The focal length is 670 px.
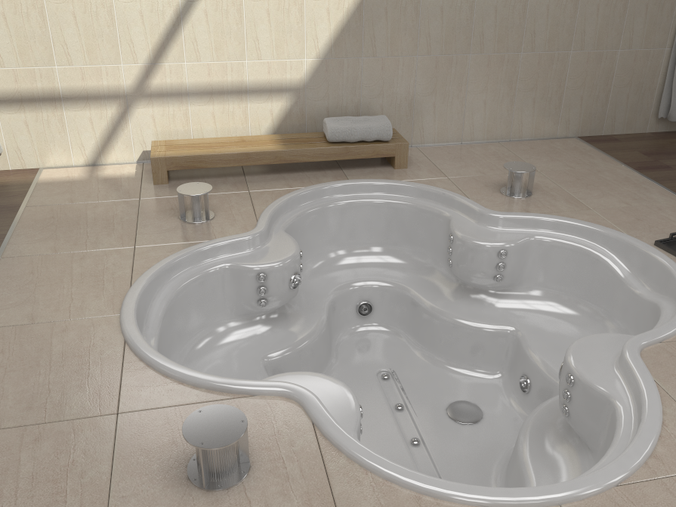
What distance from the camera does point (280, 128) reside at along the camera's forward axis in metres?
3.60

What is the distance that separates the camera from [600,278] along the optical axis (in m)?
2.81

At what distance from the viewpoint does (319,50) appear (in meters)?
3.45

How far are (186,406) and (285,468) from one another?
36 cm

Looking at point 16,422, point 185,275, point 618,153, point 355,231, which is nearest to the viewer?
point 16,422

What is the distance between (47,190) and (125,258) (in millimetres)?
876

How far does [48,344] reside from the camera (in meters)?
2.05

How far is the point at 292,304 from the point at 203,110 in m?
1.19

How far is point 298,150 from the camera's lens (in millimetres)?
3311

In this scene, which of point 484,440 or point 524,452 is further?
point 484,440

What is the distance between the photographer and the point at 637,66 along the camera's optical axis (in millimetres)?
3892

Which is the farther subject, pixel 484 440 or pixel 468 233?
pixel 468 233

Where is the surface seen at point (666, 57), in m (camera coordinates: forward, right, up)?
(3.91, 1.92, 1.15)

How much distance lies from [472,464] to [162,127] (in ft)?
7.31

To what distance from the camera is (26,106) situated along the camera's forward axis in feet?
10.7

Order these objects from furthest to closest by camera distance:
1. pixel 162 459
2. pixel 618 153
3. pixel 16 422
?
pixel 618 153 → pixel 16 422 → pixel 162 459

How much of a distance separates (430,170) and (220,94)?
1.15 metres

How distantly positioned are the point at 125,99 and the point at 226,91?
0.50 m

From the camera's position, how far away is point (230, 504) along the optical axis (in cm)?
151

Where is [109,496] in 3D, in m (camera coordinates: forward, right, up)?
(1.53, -0.52, -0.55)

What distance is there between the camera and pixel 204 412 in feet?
5.20

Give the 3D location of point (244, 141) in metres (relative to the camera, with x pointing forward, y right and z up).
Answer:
(3.40, -0.47, 0.57)

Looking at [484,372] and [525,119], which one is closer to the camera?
[484,372]
